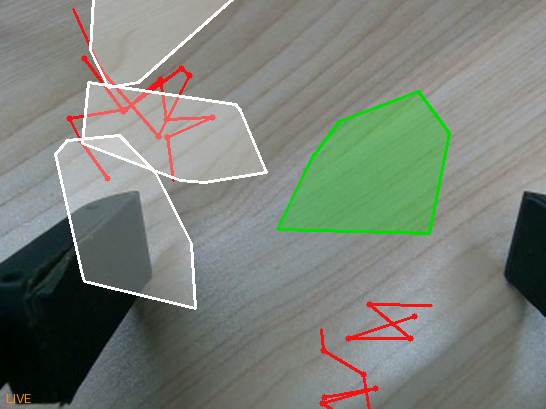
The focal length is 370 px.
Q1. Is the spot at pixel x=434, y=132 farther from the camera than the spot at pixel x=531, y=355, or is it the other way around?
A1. The spot at pixel x=434, y=132.

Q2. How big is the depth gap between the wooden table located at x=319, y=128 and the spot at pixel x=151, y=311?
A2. Roughly 28 mm.

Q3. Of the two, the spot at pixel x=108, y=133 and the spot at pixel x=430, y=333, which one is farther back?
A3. The spot at pixel x=108, y=133.

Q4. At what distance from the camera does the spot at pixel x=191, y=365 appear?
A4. Roughly 110 mm.

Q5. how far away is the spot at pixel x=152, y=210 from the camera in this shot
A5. Roughly 127 mm.

